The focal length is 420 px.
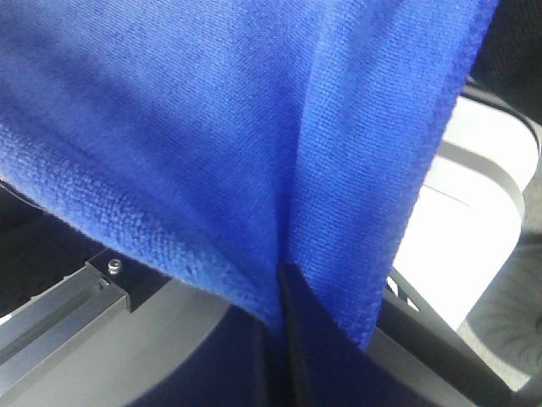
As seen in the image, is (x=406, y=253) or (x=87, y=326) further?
(x=406, y=253)

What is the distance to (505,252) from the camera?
50.7 cm

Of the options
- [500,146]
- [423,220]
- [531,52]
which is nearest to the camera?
[531,52]

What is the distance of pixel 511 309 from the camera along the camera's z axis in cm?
112.4

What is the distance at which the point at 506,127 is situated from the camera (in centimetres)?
67.8

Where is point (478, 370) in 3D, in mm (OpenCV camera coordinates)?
(136, 119, 281)

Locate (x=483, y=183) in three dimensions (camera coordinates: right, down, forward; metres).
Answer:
(0.237, -0.006, 0.478)

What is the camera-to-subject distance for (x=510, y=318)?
1139mm

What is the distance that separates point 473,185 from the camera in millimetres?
475

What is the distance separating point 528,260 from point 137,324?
3.371ft

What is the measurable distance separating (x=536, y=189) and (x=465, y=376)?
0.920 metres

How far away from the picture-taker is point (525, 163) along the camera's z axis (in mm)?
685

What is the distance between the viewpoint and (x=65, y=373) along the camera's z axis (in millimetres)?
277

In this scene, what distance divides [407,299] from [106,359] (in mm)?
240

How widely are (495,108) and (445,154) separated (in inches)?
10.30

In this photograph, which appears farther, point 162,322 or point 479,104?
point 479,104

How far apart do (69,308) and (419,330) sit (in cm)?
24.4

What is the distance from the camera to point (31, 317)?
26.7 centimetres

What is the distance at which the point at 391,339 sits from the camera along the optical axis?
1.020ft

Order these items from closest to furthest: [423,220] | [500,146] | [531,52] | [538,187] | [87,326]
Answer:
1. [531,52]
2. [87,326]
3. [423,220]
4. [500,146]
5. [538,187]

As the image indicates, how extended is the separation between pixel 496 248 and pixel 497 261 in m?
0.027

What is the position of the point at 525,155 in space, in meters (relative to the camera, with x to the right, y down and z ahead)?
(0.408, -0.053, 0.687)

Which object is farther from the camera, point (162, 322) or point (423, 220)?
point (423, 220)
